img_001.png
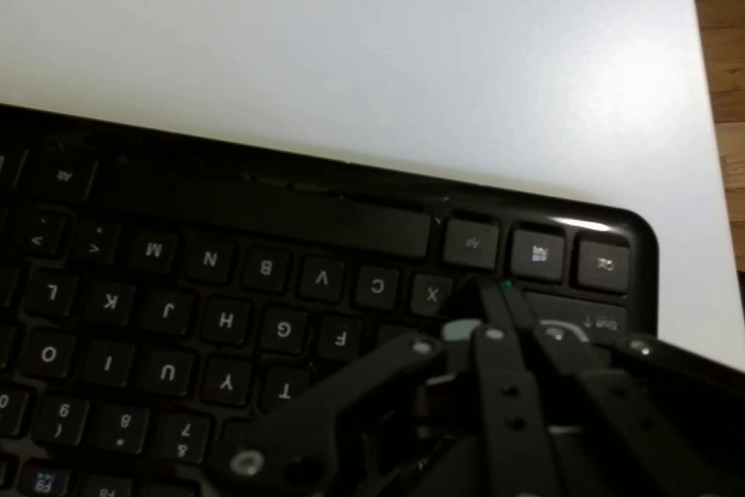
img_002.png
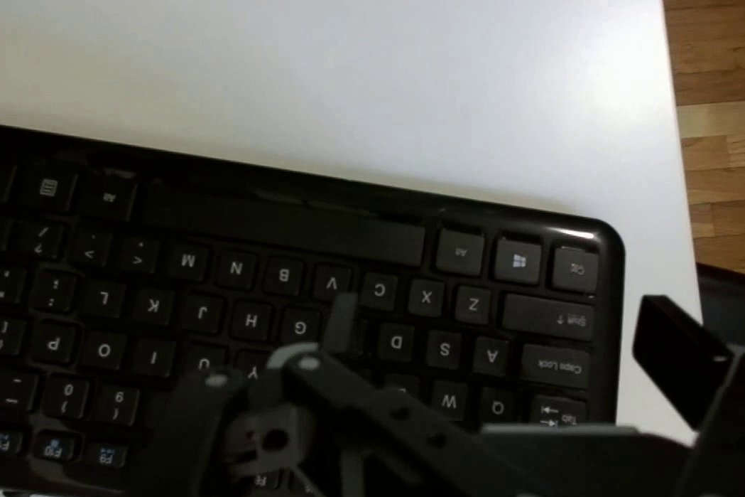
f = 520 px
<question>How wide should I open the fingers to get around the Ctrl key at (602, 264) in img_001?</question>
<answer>1.9 centimeters</answer>
